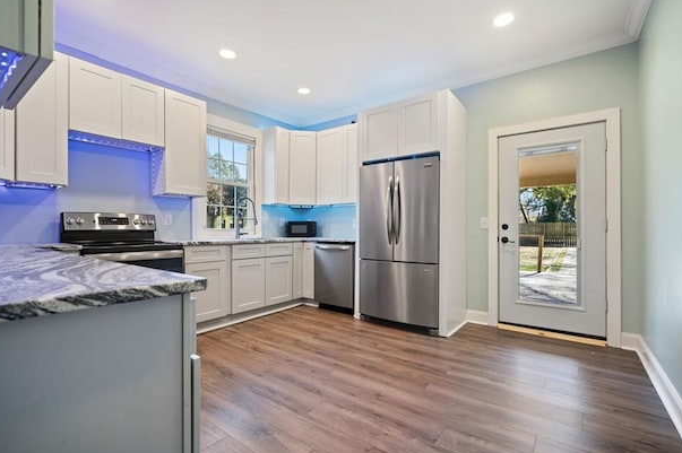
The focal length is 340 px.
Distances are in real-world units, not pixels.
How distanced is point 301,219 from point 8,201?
3.17m

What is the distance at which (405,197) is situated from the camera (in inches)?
131

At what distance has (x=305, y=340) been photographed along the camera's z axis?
9.72ft

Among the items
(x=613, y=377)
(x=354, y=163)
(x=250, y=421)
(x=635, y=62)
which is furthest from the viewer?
(x=354, y=163)

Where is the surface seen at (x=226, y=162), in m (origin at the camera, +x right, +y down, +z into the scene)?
(-1.42, -0.80, 4.17)

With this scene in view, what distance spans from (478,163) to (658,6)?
1660 millimetres

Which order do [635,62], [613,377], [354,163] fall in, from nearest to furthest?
1. [613,377]
2. [635,62]
3. [354,163]

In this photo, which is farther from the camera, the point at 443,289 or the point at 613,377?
the point at 443,289

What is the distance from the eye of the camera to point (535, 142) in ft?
10.8

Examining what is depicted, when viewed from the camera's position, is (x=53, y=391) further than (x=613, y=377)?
No

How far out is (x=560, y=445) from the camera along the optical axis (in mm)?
1570

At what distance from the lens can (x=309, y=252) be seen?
13.8 ft

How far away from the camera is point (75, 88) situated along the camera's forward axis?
260 centimetres

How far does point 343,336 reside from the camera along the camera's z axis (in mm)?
3098

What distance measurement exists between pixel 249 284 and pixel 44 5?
9.91ft

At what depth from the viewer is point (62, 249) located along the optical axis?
2223 millimetres

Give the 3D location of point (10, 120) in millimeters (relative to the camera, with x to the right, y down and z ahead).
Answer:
(-2275, -732, 2280)

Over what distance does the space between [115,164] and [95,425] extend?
9.87 feet

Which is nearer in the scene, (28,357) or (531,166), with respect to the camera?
(28,357)

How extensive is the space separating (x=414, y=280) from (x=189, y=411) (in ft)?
8.69

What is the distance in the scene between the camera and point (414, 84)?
3.82 m

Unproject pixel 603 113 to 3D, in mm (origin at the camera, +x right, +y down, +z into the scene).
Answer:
(2261, -975, 2972)

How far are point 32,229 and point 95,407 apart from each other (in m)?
2.68
